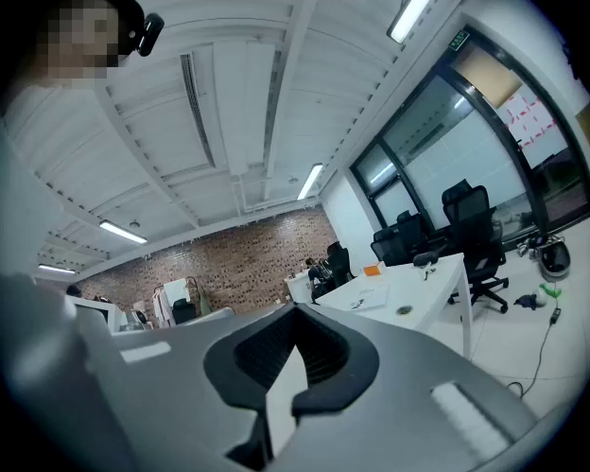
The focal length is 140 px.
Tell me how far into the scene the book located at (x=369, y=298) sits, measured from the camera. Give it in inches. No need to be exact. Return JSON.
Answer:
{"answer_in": 25}
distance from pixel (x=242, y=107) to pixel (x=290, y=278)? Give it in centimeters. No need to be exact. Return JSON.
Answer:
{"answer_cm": 320}
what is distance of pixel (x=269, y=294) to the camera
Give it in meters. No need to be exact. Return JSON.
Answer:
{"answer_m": 3.10}
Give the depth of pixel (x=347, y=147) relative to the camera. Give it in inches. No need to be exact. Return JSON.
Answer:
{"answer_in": 95}
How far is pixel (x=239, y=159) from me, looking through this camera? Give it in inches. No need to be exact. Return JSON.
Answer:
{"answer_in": 65}
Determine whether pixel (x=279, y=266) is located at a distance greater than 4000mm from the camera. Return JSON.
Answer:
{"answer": false}
